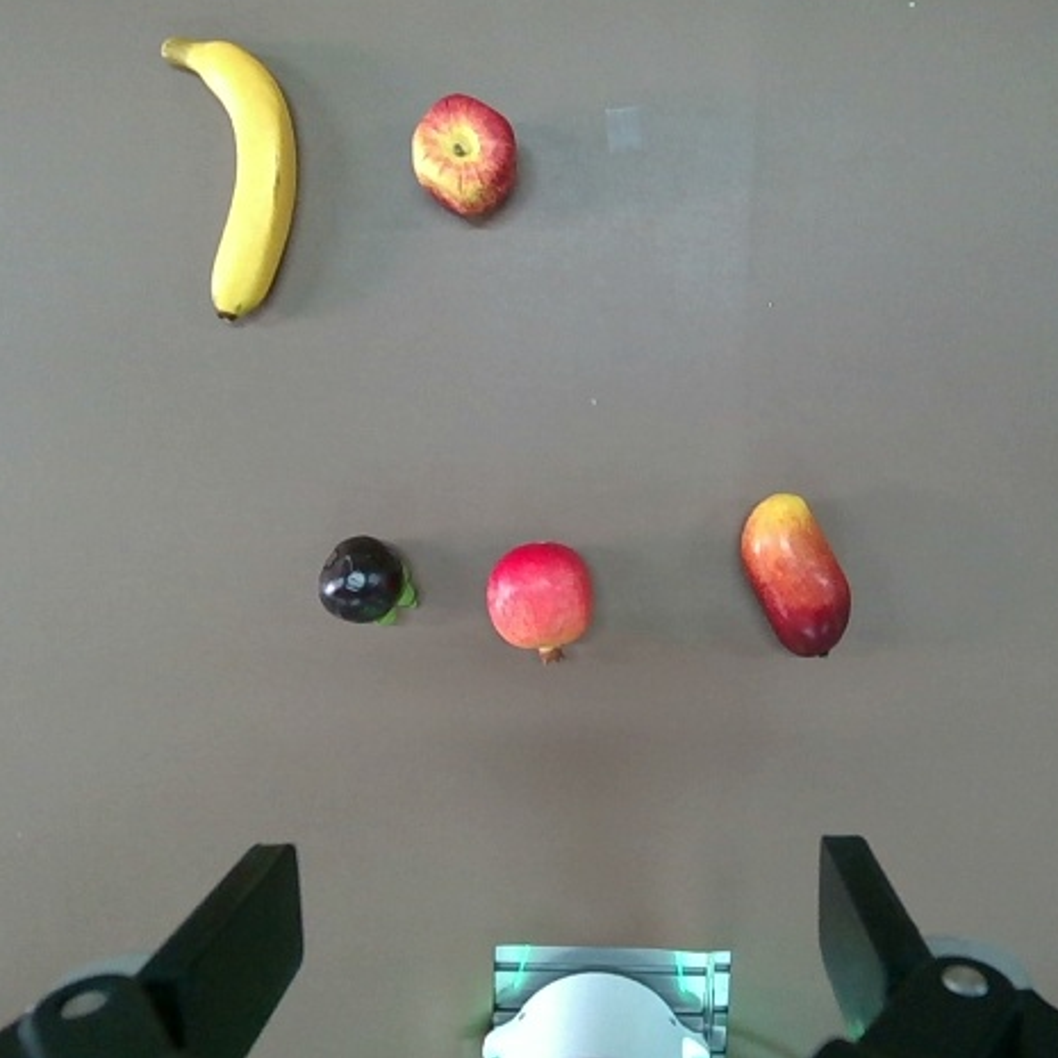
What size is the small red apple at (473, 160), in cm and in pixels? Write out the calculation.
Physical span ≈ 7.0 cm
Opposite edges: (422, 122), (511, 189)
Span in pixels = √((511 - 422)² + (189 - 122)²) = 111 px
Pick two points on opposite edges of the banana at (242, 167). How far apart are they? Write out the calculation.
Physical span ≈ 16.5 cm
Opposite edges: (217, 42), (268, 289)
Span in pixels = √((268 - 217)² + (289 - 42)²) = 252 px
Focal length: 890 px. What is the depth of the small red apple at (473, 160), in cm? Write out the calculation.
Distance from the camera = focal length · physical span / span in pixels = 890 · 7.0 / 111 = 56.1 cm
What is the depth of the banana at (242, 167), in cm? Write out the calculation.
Distance from the camera = focal length · physical span / span in pixels = 890 · 16.5 / 252 = 58.3 cm
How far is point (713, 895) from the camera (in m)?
0.719
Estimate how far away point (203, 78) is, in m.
0.602
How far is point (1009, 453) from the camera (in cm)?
65.5
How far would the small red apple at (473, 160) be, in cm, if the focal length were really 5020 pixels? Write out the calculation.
Distance from the camera = focal length · physical span / span in pixels = 5020 · 7.0 / 111 = 316.6 cm
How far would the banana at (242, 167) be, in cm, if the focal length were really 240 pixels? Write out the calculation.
Distance from the camera = focal length · physical span / span in pixels = 240 · 16.5 / 252 = 15.7 cm
